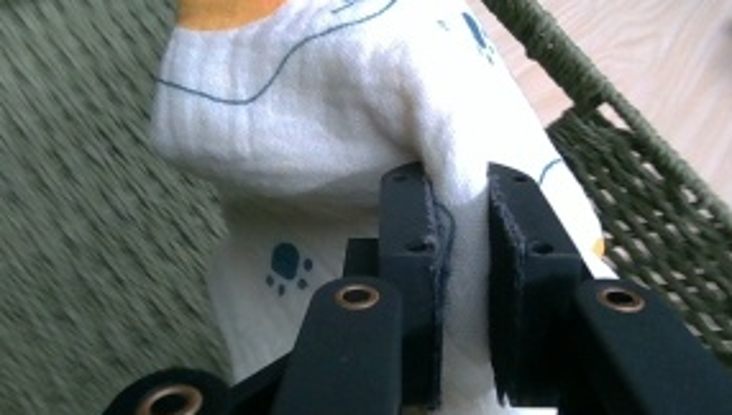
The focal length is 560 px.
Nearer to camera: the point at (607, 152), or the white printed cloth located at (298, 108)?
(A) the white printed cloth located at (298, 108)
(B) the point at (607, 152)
(A) the white printed cloth located at (298, 108)

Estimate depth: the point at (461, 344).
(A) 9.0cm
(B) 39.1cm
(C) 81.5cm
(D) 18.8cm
(A) 9.0cm

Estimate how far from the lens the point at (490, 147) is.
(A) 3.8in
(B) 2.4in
(A) 3.8in

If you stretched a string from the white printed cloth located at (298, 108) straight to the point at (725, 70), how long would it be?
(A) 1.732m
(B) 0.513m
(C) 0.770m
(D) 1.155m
(B) 0.513m

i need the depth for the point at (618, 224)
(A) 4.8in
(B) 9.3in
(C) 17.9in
(B) 9.3in

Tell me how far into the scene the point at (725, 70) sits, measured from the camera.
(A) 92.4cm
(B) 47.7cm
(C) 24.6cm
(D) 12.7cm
(B) 47.7cm

